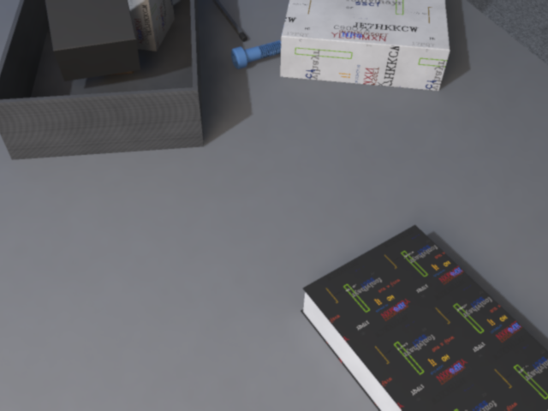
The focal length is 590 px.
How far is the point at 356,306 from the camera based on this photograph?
457mm

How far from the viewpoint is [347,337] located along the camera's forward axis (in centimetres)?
44.0

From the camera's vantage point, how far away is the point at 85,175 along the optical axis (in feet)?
1.95

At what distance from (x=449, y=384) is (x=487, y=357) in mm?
38

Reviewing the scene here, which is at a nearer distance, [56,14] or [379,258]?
[379,258]

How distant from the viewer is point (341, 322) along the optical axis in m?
0.45

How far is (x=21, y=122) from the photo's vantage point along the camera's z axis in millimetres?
572

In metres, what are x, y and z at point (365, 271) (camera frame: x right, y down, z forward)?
(0.074, 0.053, 0.479)

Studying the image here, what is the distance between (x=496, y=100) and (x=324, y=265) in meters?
0.31

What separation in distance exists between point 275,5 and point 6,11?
1.202ft

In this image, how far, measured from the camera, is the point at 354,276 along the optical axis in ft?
1.56

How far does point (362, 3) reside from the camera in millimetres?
705

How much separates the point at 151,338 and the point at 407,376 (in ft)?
0.66

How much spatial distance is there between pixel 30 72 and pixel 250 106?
25.9 centimetres

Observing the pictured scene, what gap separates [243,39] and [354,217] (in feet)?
1.02

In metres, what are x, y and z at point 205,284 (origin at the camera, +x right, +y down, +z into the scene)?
(-0.059, 0.069, 0.510)

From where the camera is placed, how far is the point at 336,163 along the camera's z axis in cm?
60.9

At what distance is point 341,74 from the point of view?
2.256ft

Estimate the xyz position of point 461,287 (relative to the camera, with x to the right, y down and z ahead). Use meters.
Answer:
(0.148, 0.065, 0.470)
